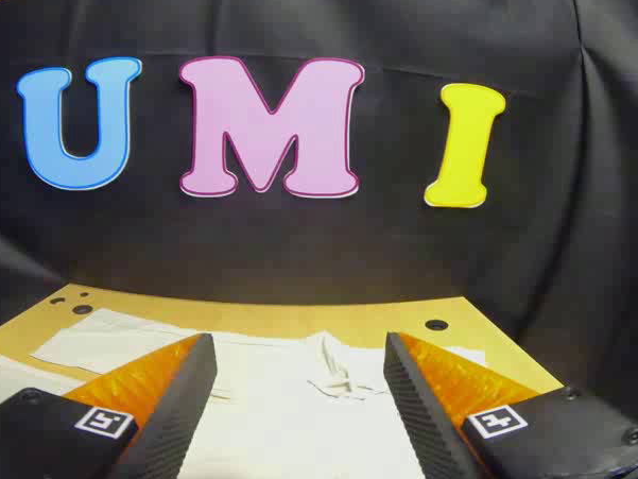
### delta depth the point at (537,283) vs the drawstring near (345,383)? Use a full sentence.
Relative to the camera, the point at (537,283) is deeper than the drawstring near (345,383) by 34.3 cm.

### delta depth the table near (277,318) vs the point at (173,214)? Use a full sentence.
Relative to the camera, the table near (277,318) is deeper than the point at (173,214) by 10.2 cm.

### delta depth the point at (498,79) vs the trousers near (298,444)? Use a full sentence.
Relative to the camera, the point at (498,79) is deeper than the trousers near (298,444) by 21.3 cm.

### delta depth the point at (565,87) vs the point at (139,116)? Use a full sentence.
Relative to the camera, the point at (565,87) is deeper than the point at (139,116) by 8.3 cm.

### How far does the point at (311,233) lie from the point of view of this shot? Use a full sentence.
The distance from the camera to the point at (311,233) is 72.7 cm.

